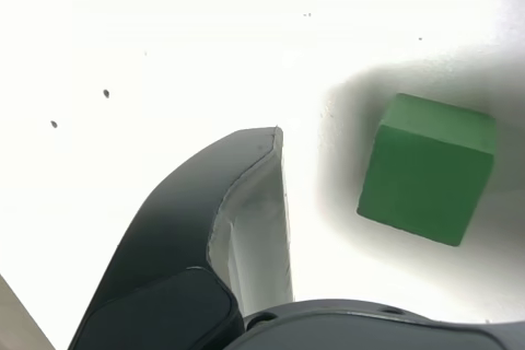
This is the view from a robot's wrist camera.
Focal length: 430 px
What's the z-distance of the green cube at pixel (428, 167) from the camera (centimeters)?
14.8 cm, roughly.

Not the length, the width: how wide is the green cube at pixel (428, 167) (centimeters)?
About 3.9 cm.

